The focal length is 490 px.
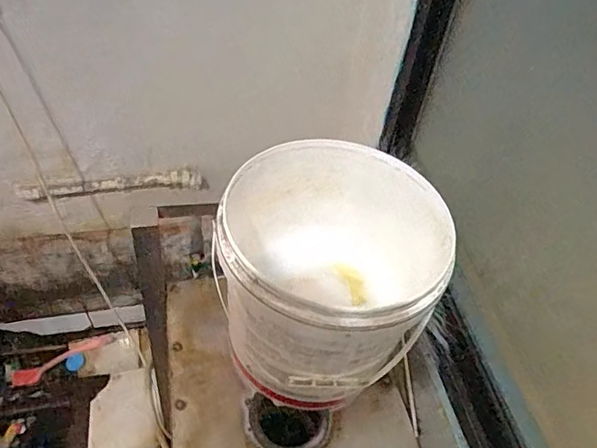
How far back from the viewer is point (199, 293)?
890 millimetres

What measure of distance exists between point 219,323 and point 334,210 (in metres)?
0.281

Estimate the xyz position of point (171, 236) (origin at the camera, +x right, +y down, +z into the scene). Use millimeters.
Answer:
(-337, 33, 1316)

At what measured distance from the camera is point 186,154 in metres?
1.310

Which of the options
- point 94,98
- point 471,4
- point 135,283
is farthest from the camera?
point 135,283

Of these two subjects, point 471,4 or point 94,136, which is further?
point 94,136

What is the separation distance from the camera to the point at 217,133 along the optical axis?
126.9cm

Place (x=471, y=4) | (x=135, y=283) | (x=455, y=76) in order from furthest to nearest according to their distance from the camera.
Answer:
(x=135, y=283), (x=455, y=76), (x=471, y=4)

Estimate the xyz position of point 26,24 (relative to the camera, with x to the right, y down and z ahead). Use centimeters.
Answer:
(-48.8, -35.8, 88.6)

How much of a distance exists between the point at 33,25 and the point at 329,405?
83.9 cm

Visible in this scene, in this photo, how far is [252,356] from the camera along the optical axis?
2.291 ft

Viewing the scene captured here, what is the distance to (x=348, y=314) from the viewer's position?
1.790ft

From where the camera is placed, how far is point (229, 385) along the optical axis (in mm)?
783

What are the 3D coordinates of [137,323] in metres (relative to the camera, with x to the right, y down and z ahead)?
(-0.519, 0.320, 1.592)

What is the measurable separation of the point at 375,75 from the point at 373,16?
156 millimetres

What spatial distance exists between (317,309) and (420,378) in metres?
0.414

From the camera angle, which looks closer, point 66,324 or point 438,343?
point 438,343

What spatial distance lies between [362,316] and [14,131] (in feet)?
2.946

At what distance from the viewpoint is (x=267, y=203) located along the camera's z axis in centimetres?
78.3

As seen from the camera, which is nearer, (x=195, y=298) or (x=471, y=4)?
(x=471, y=4)

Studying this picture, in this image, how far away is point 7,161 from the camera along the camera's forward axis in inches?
43.29

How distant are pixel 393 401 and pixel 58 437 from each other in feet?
3.542

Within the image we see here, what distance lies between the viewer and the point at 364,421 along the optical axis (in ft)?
2.542
